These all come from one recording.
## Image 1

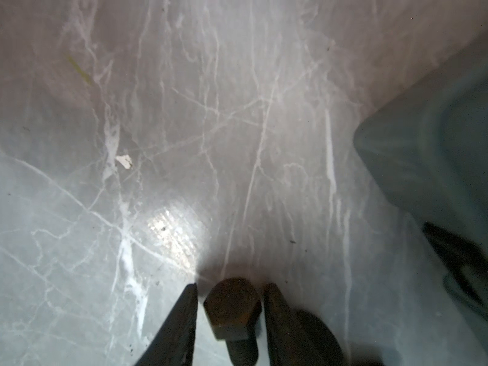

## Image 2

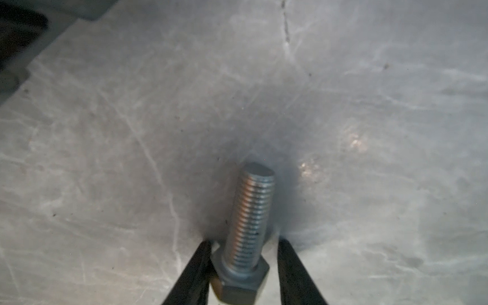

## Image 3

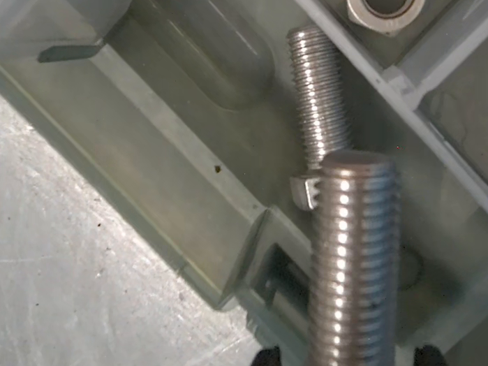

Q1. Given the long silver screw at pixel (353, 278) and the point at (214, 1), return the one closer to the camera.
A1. The long silver screw at pixel (353, 278)

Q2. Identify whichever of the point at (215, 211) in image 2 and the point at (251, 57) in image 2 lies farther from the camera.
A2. The point at (215, 211) in image 2

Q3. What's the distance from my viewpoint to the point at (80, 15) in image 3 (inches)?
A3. 5.3 in

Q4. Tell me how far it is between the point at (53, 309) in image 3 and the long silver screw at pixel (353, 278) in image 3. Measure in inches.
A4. 5.9 in

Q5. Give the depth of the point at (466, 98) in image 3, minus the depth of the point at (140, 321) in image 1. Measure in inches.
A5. 1.3 in

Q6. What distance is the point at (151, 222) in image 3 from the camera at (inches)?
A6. 4.9 in

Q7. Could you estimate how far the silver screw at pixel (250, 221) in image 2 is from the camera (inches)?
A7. 2.9 in

